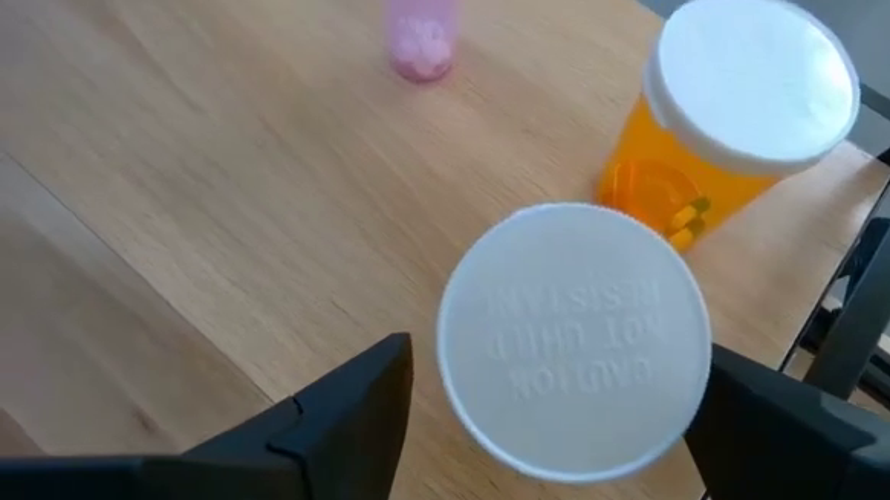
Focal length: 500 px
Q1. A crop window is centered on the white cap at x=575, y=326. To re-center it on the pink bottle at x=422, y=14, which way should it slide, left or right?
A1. Left.

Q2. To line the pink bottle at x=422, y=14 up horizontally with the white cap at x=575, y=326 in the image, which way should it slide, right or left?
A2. Right.

